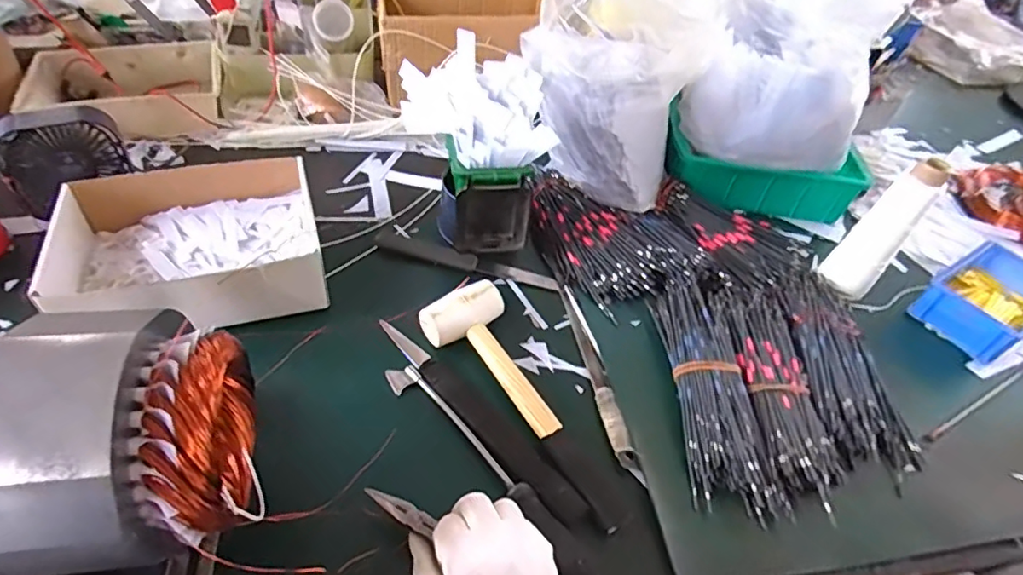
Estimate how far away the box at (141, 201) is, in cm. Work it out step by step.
Endpoints: (28, 292), (322, 253)
Real span ≈ 30.9 cm
Apparent span = √((322 − 28)² + (292 − 253)²) = 297 px
Focal length ≈ 560 px
Depth = focal length × real span ÷ apparent span = 560 × 30.9 ÷ 297 = 58.3 cm
